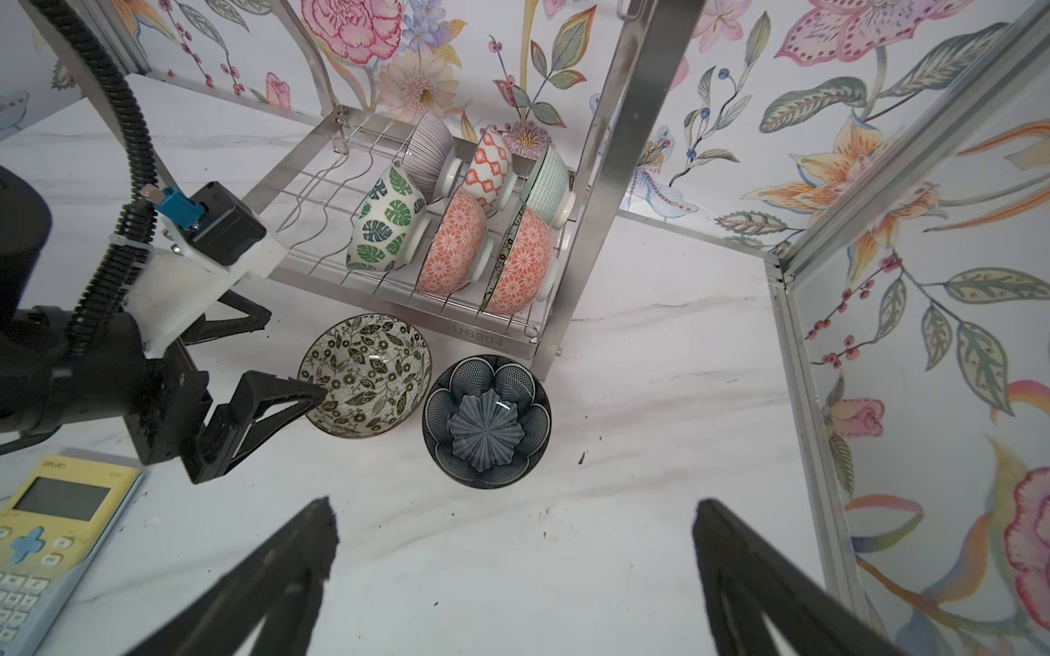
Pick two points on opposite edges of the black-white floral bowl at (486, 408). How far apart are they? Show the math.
Physical span ≈ 11.4 cm
Edge pixels: (424, 410), (549, 433)
Span in pixels = √((549 − 424)² + (433 − 410)²) = 127 px
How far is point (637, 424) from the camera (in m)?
0.400
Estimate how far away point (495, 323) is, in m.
0.447
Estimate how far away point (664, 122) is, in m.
0.531
